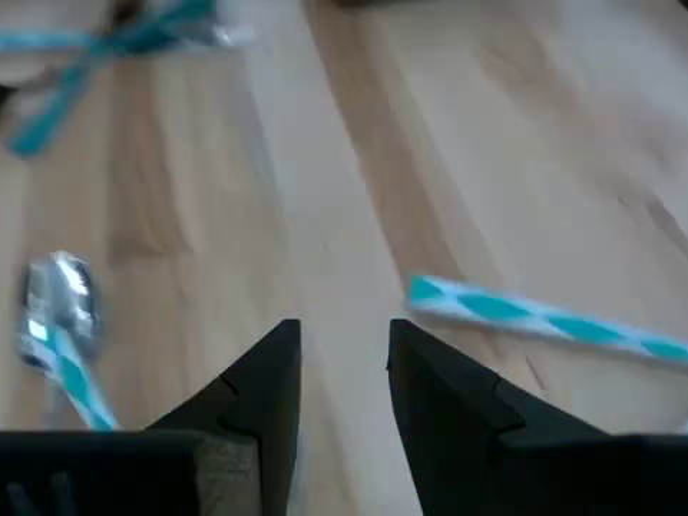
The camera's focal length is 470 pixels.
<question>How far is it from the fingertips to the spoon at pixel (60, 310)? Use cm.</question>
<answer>It's 13.8 centimetres.</answer>
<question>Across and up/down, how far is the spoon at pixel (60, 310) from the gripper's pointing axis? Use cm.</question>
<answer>The gripper should go 11.1 centimetres left and 3.2 centimetres down.</answer>
